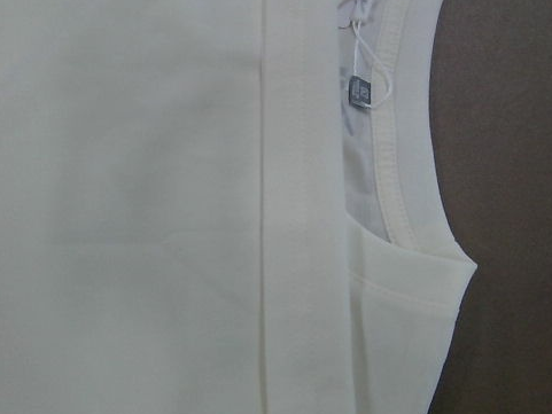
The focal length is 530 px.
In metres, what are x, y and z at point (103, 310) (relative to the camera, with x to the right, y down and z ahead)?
(-0.073, 0.044, 0.231)

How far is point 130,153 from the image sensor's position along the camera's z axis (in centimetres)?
25.1

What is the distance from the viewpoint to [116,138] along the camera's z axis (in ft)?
0.83

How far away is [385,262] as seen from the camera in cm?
23.3

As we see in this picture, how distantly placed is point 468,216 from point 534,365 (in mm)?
70

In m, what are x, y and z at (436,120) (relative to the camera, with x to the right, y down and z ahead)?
(0.078, -0.042, 0.253)

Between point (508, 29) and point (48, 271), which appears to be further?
point (508, 29)

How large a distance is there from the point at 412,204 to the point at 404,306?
0.05 meters

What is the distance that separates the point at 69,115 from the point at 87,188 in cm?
3.8

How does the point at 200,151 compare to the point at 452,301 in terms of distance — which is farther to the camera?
the point at 200,151

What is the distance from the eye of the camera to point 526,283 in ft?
0.75

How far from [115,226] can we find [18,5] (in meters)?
0.13

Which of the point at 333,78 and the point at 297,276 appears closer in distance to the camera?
the point at 297,276

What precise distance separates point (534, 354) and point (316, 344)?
93 millimetres

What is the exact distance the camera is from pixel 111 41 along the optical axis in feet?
0.87

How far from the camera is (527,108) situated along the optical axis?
9.95 inches

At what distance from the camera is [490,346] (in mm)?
222

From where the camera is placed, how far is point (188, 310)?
0.23 metres

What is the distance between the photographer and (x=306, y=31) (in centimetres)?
26.7

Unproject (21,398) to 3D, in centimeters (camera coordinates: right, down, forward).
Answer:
(-10.3, 7.8, 22.1)

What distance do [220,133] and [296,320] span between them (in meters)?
0.09
